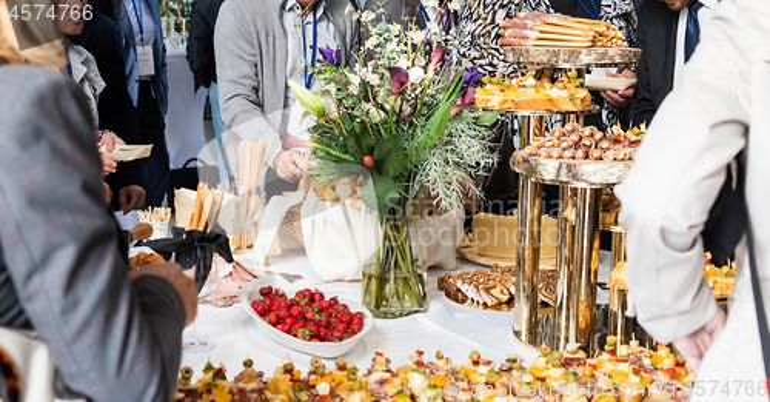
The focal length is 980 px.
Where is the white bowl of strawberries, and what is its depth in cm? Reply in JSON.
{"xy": [305, 316], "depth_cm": 184.0}
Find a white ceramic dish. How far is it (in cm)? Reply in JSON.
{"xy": [293, 341], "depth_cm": 178.2}
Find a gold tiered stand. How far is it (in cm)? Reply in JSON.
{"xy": [570, 213], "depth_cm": 187.0}
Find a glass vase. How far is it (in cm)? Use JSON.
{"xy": [395, 270], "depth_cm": 201.4}
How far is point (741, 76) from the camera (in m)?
1.290
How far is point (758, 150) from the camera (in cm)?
129.1
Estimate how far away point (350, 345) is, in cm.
177.8
